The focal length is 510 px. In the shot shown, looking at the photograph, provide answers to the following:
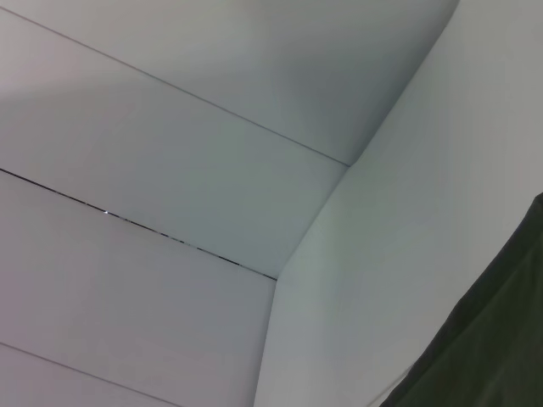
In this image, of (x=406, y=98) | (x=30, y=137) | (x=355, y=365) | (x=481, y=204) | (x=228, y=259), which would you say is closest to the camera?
(x=481, y=204)

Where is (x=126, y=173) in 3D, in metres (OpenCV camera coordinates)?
(-0.333, -0.071, 1.144)

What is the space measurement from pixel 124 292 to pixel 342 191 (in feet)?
1.70

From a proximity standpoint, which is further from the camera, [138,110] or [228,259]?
[228,259]

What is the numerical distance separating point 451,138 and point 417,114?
17.6 cm

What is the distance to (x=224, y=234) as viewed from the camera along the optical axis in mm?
1236

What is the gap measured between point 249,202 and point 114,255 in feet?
1.06

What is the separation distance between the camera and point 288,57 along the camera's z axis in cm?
95.0

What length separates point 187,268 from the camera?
122.3cm

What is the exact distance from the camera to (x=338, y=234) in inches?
38.59

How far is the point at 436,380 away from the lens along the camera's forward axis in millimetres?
483

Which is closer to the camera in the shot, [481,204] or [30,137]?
[481,204]

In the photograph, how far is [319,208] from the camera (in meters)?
1.17

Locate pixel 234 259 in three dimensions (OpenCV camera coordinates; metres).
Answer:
(-0.106, 0.136, 1.285)

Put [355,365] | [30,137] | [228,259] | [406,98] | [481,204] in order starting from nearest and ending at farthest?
[481,204] → [355,365] → [406,98] → [30,137] → [228,259]

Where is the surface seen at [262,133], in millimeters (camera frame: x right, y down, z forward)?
(-29, -149, 1057)

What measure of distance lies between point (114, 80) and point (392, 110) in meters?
0.54

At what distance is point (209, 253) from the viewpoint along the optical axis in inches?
50.13

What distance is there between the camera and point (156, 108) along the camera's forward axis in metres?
1.04

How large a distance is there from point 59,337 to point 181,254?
329 mm

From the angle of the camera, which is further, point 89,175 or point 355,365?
point 89,175

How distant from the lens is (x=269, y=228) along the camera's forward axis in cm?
121.9

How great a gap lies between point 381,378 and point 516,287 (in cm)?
22.8
